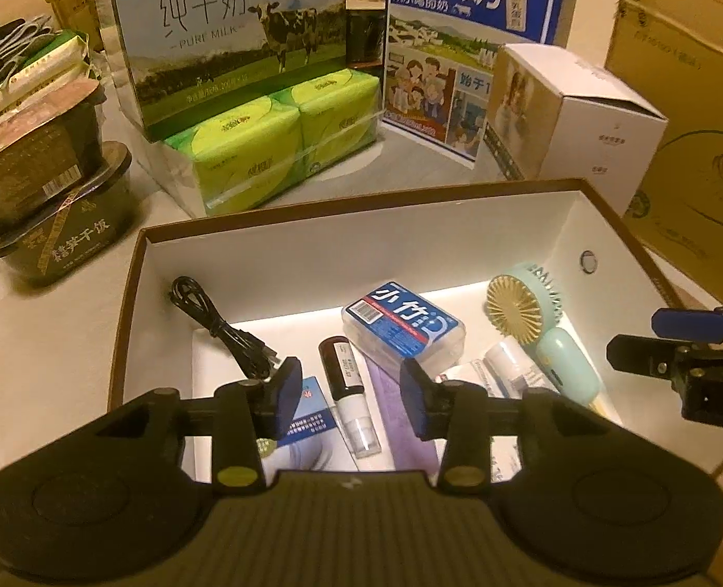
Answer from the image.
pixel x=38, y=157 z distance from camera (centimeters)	25.1
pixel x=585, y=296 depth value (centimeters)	30.5
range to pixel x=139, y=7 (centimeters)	22.7
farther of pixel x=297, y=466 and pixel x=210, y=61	pixel x=210, y=61
